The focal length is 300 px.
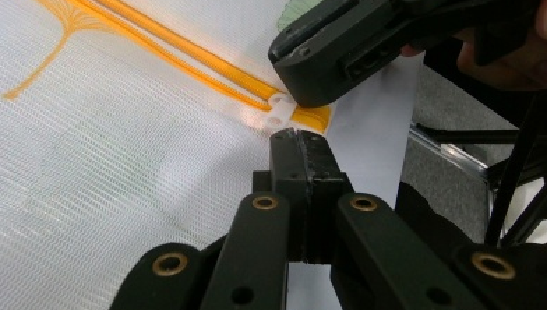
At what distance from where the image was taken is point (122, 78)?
103 mm

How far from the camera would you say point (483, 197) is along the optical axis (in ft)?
3.574

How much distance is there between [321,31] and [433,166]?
1.114 m

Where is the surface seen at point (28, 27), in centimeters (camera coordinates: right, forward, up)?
(-8.2, 9.9, 4.3)

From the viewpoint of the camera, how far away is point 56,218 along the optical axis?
7.9cm

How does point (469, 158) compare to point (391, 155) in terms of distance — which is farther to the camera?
point (469, 158)

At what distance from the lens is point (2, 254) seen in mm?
72

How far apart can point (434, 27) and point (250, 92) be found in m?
0.065

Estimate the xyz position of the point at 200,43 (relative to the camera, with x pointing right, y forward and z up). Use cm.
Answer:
(-3.0, 12.1, 4.5)

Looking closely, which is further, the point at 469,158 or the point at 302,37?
the point at 469,158

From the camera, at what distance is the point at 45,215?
7.9 centimetres

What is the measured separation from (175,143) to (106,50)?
0.043m

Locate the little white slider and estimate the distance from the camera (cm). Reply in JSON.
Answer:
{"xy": [281, 113], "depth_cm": 11.8}

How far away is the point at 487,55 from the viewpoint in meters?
0.106

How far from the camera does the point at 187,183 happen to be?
0.314ft

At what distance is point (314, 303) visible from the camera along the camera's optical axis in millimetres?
94

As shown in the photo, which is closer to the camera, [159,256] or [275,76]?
[159,256]

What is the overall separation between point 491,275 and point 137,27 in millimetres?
128
